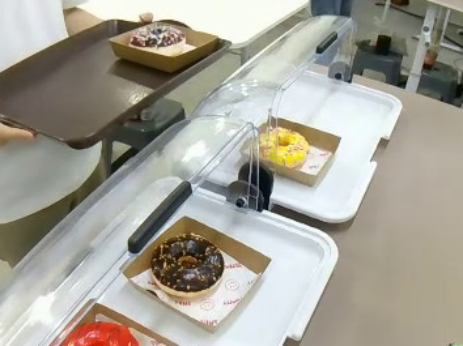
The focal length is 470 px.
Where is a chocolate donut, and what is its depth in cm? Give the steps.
Position in the image: (186, 265)
Edge pixels: (155, 251), (217, 282)
Apparent span = √((217 − 155)² + (282 − 251)²) = 69 px
Real span ≈ 8.8 cm
Depth = focal length × real span ÷ apparent span = 470 × 8.8 ÷ 69 = 59.9 cm
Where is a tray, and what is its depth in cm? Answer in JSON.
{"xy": [52, 101], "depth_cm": 55.3}
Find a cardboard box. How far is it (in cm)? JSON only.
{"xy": [212, 310], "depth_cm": 55.8}
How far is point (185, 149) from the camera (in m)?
0.499
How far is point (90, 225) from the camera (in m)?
0.412
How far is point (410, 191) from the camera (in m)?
0.791
